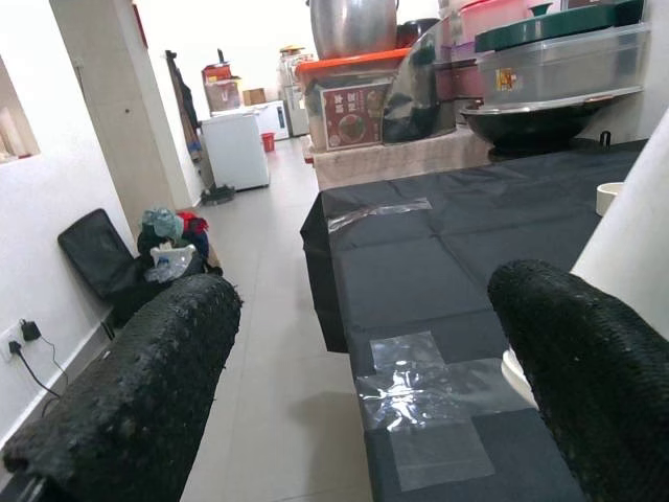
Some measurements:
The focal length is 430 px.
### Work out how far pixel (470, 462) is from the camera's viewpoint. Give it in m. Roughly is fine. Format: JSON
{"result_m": 0.26}

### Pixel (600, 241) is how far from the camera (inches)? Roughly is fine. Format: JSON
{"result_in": 7}

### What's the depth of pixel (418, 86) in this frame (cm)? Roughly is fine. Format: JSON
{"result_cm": 133}

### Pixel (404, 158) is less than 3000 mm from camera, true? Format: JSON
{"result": true}

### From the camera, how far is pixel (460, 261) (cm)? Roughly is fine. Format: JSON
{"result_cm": 50}

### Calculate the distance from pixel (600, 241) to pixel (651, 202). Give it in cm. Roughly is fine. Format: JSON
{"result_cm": 2}

